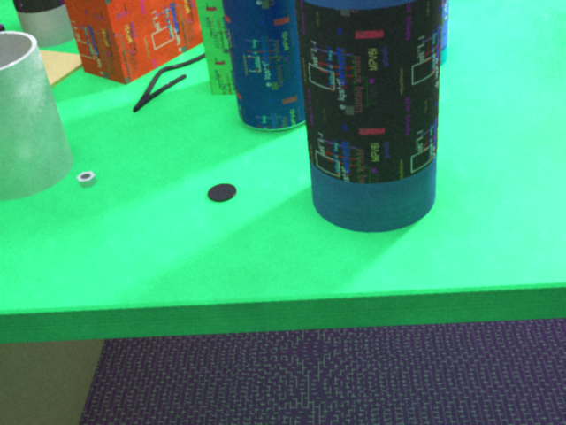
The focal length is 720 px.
<question>Say which is nearer to the lens: point 419,189 or point 254,125.</question>
<answer>point 419,189</answer>
<question>Checking: how far is the nut seen at 87,180 from my camera right now, in cm? Roughly is fine.</question>
<answer>56</answer>
<question>Which one's further back, point 507,312 or the coin seen at 222,192?</question>
<answer>coin seen at 222,192</answer>
